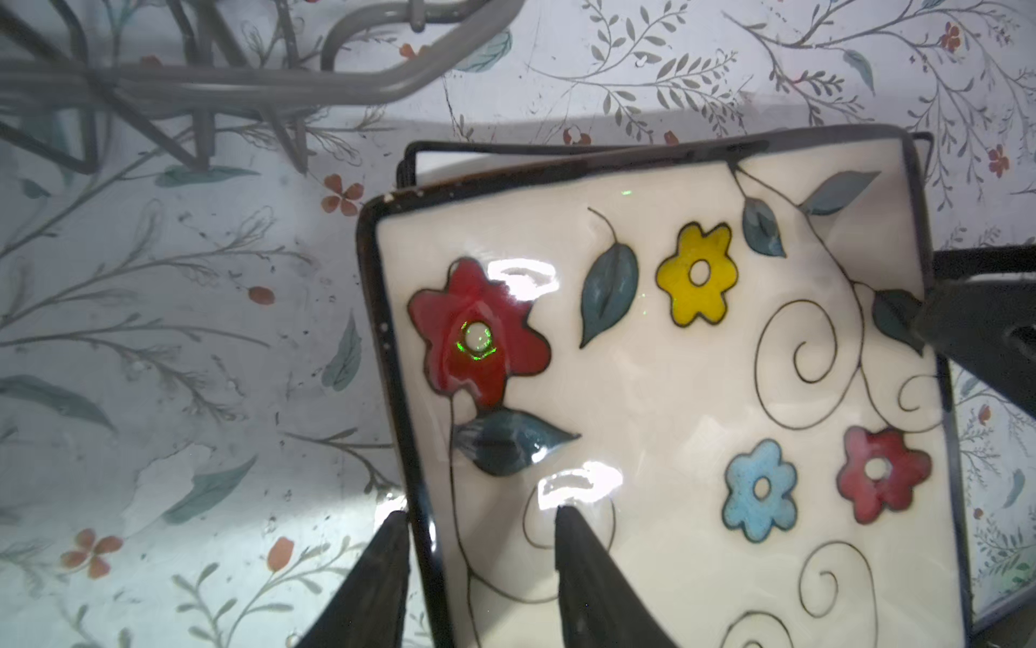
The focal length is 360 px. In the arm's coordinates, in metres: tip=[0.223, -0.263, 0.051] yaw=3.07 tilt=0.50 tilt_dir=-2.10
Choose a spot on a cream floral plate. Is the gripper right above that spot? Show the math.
Cream floral plate: at (653, 354)
Going straight down, the gripper lands at: (478, 515)
Offset right in the picture ≈ 0.062 m
Offset up in the picture ≈ 0.040 m
Picture right, in the arm's axes = (cos(yaw), sin(yaw)) = (cos(3.07), sin(3.07)) = (-0.997, 0.072)
Picture up, in the arm's axes = (-sin(yaw), cos(yaw)) = (-0.072, -0.997)
Move = offset right * picture right + offset up * picture up = 0.062 * (-0.997, 0.072) + 0.040 * (-0.072, -0.997) = (-0.065, -0.035) m
Goal = tip + move = (0.223, -0.263) + (-0.065, -0.035) = (0.158, -0.298) m
Distance to move = sqrt((-0.065)^2 + (-0.035)^2) = 0.074 m
Lined up (within 0.02 m)? 0.074 >= 0.02, so no
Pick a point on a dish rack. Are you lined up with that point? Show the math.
Dish rack: at (102, 93)
Going straight down, the gripper lands at: (478, 515)
Offset right in the picture ≈ -0.108 m
Offset up in the picture ≈ 0.117 m
Picture right, in the arm's axes = (cos(yaw), sin(yaw)) = (cos(3.07), sin(3.07)) = (-0.997, 0.072)
Picture up, in the arm's axes = (-sin(yaw), cos(yaw)) = (-0.072, -0.997)
Move = offset right * picture right + offset up * picture up = -0.108 * (-0.997, 0.072) + 0.117 * (-0.072, -0.997) = (0.099, -0.124) m
Goal = tip + move = (0.223, -0.263) + (0.099, -0.124) = (0.322, -0.387) m
Distance to move = sqrt(0.099^2 + (-0.124)^2) = 0.159 m
Lined up (within 0.02 m)? 0.159 >= 0.02, so no
